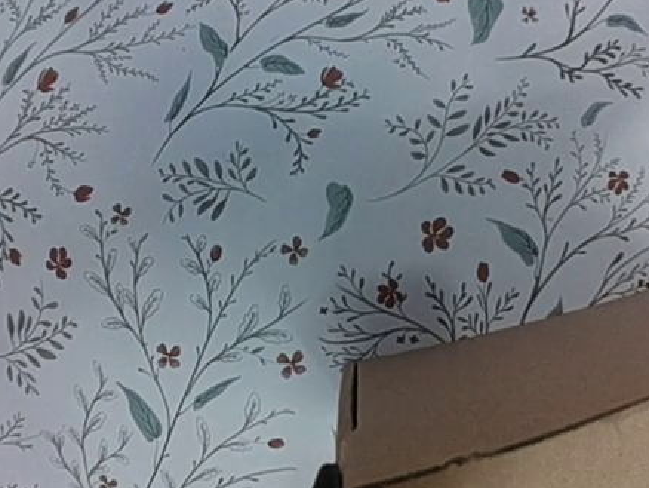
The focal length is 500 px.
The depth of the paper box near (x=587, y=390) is 0.111 m.
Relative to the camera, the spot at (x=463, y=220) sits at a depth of 0.238 m.
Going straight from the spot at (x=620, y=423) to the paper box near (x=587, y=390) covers 0.016 m.
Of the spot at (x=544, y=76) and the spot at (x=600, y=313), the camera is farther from the spot at (x=544, y=76).
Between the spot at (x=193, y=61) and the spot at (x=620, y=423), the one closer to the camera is the spot at (x=620, y=423).
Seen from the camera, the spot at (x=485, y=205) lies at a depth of 0.237 m.
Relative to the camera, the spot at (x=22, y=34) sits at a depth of 0.255 m.
